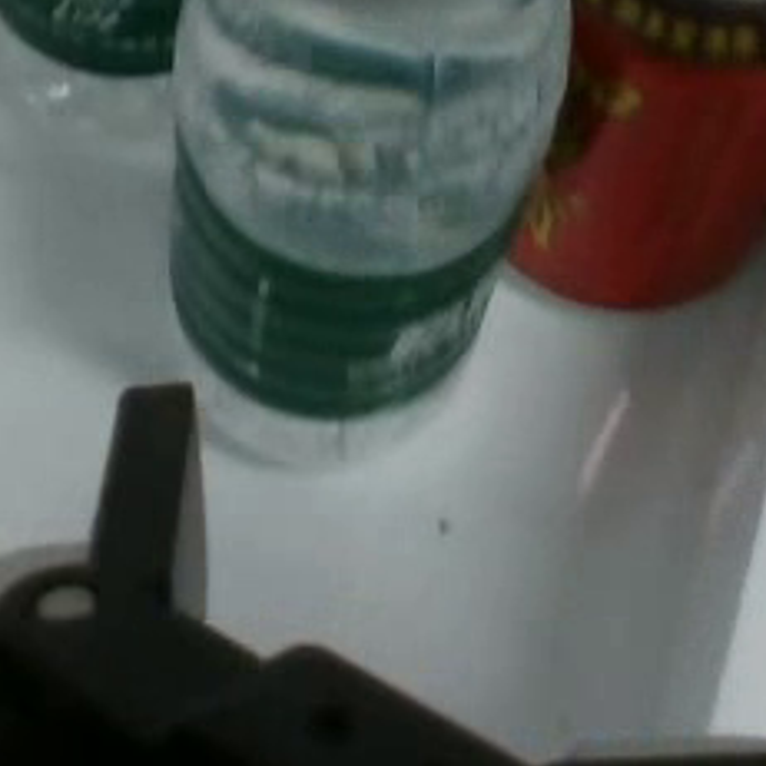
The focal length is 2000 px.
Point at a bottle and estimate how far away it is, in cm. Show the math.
Pixel: (373, 28)
Edges: (188, 4), (558, 97)
Apparent span = √((558 - 188)² + (97 - 4)²) = 382 px
Physical span ≈ 5.5 cm
Depth = focal length × physical span / apparent span = 2000 × 5.5 / 382 = 28.8 cm
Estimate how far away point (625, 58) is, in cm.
32.5
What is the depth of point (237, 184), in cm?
29.7
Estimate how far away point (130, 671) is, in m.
0.13
